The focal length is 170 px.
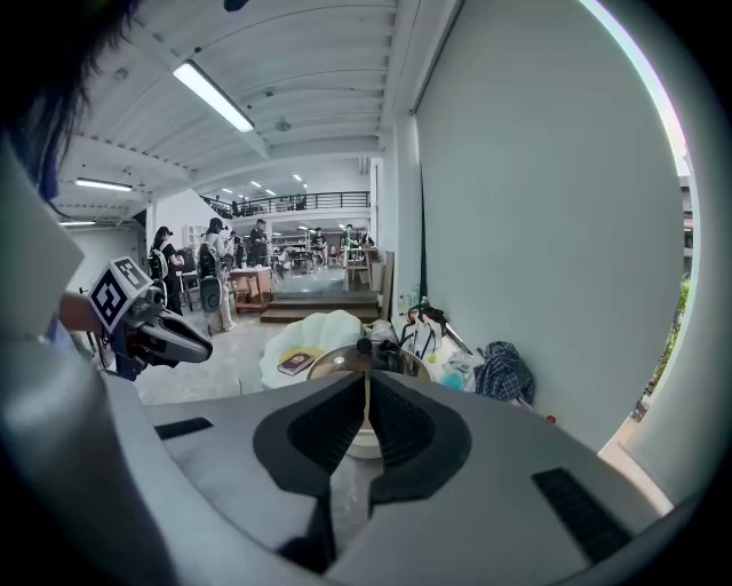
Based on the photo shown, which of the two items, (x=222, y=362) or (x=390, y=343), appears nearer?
(x=390, y=343)

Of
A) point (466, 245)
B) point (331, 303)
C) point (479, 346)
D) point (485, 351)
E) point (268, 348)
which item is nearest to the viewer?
point (485, 351)

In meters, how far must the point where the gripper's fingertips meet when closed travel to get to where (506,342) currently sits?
0.73

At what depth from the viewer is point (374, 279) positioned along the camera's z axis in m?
3.06

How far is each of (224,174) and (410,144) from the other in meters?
3.42

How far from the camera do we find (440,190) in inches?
45.33

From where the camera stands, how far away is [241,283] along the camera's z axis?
8.707 feet

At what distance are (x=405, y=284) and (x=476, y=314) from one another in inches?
38.96

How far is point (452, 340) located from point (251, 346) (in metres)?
2.10

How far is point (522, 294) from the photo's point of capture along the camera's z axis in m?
0.50

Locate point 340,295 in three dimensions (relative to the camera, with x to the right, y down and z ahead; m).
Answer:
(-0.497, 0.117, 3.072)

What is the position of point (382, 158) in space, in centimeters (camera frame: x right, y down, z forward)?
(24.2, -218.2, 249.1)

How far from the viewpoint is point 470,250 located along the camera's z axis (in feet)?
2.80

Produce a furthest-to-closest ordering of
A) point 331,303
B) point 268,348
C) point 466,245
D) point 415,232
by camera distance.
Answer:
point 331,303, point 415,232, point 268,348, point 466,245

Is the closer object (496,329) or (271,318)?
(496,329)

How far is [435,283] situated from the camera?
145.5 centimetres

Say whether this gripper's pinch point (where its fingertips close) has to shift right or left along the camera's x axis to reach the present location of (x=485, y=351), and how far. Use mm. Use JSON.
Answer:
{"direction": "right", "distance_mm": 481}

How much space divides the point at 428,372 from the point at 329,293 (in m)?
2.62

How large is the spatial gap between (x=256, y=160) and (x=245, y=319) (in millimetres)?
2781

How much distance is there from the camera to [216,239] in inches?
72.06

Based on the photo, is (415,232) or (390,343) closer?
(390,343)

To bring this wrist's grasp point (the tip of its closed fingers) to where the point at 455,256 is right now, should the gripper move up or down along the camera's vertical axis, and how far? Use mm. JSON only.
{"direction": "up", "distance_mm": 262}

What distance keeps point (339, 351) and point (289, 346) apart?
64.2cm

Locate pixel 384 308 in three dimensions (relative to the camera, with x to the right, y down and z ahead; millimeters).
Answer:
(245, 278, 2502)

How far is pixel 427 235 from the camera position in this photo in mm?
1592

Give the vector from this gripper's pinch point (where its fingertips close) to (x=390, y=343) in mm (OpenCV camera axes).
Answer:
(102, 178, 604)

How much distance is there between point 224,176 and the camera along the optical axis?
2.52 m
